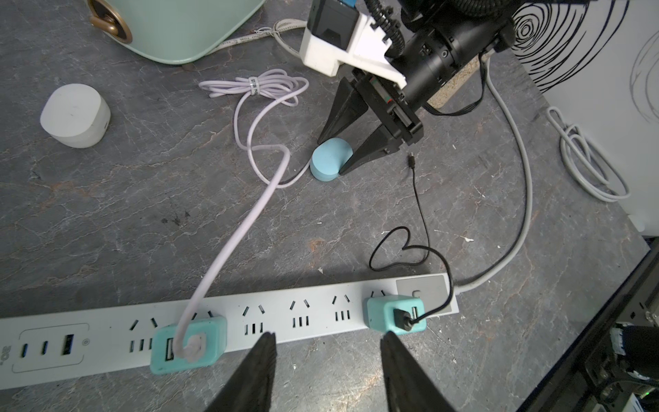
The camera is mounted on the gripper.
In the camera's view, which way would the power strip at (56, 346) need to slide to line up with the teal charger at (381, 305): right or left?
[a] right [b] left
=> [a] right
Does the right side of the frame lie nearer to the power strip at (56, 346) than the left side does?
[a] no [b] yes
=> [a] no
